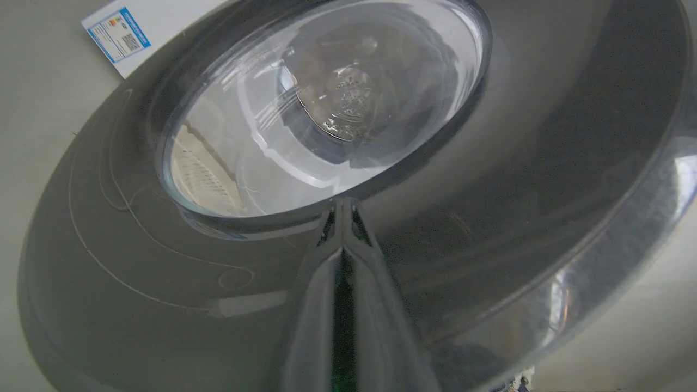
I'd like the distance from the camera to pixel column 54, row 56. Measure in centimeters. About 42.4 centimeters.
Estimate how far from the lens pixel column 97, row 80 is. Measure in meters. About 0.487 meters.
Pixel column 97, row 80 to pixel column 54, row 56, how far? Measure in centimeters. About 7.0 centimeters.
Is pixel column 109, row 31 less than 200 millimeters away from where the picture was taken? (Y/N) N.
